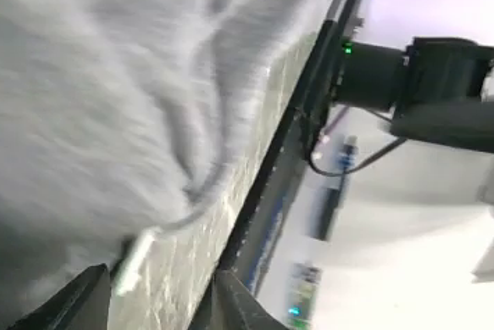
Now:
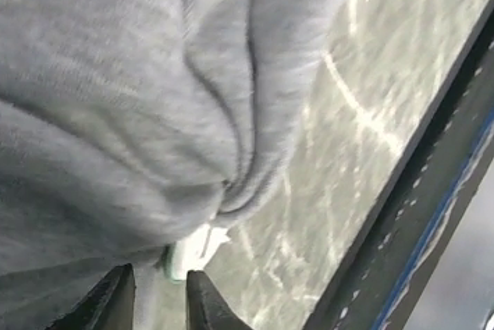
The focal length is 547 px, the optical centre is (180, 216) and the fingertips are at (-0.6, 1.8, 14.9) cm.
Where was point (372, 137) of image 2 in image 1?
[221, 204]
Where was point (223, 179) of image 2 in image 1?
[189, 187]
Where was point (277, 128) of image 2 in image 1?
[234, 145]
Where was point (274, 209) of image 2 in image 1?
[166, 252]
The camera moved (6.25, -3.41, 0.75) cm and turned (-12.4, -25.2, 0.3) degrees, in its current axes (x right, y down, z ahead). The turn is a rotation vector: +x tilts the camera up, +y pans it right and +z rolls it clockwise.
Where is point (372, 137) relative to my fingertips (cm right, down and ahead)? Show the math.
Match in image 1: (221, 204)
Lens distortion: small
With the camera's turn undone = (221, 204) rotated by (12.4, 25.2, -0.3) degrees = (496, 69)
Shift in x = 496 − 372 = 124 px
Pixels from centre = 496 − 180 = 316 px
Depth = (focal length × move right − pixels from centre × move ahead) / shift = (547 × 6.25 − 316 × 0.75) / 124 = (3418.75 − 237) / 124 = 3181.75 / 124 = 25.7 cm
Right of the camera = (x − centre x) × depth / focal length = (372 − 180) × 25.7 / 547 = 9.0 cm
Down from the camera = (y − centre y) × depth / focal length = (137 − 216) × 25.7 / 547 = -3.7 cm
Offset = (right, down, depth) − fingertips = (9.0, -3.7, 25.7) − (-0.6, 1.8, 14.9) = (9.6, -5.5, 10.8) cm
Between the fingers? no
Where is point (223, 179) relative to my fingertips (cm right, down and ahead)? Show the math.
Match in image 1: (189, 187)
Lens distortion: small
With the camera's turn undone = (189, 187) rotated by (12.4, 25.2, -0.3) degrees = (455, 51)
Shift in x = 455 − 223 = 232 px
Pixels from centre = 455 − 180 = 275 px
Depth = (focal length × move right − pixels from centre × move ahead) / shift = (547 × 6.25 − 275 × 0.75) / 232 = (3418.75 − 206.25) / 232 = 3212.5 / 232 = 13.8 cm
Right of the camera = (x − centre x) × depth / focal length = (223 − 180) × 13.8 / 547 = 1.1 cm
Down from the camera = (y − centre y) × depth / focal length = (179 − 216) × 13.8 / 547 = -0.9 cm
Offset = (right, down, depth) − fingertips = (1.1, -0.9, 13.8) − (-0.6, 1.8, 14.9) = (1.7, -2.7, -1.1) cm
Between the fingers? no
